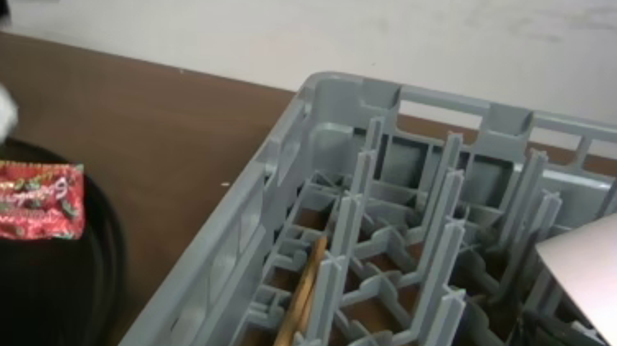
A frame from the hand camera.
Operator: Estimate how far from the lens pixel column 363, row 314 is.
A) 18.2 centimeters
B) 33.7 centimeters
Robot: B
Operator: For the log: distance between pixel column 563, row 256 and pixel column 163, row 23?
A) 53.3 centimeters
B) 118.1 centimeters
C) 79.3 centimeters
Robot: A
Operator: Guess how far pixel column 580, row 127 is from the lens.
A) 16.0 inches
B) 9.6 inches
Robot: A
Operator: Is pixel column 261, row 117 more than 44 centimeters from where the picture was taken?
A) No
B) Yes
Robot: B
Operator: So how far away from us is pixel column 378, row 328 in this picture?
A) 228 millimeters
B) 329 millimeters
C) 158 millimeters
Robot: B
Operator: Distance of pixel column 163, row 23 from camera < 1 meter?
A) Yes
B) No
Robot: A
